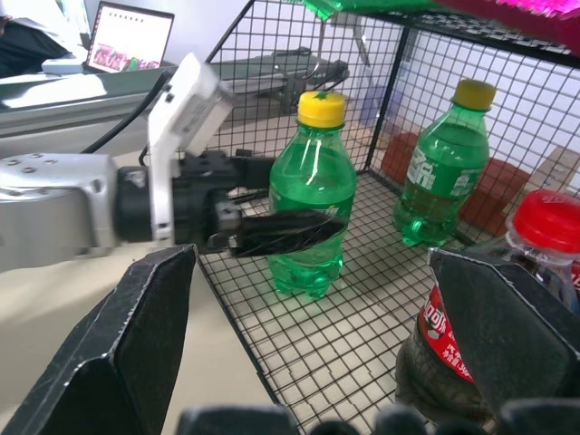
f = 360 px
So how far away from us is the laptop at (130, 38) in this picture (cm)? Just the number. 99.1
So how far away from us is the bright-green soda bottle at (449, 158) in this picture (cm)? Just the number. 30.1
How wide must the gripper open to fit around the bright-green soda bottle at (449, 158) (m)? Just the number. 0.059
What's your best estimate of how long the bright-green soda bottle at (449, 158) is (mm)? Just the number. 159
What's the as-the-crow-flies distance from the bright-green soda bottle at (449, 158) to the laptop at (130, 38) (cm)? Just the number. 100.7
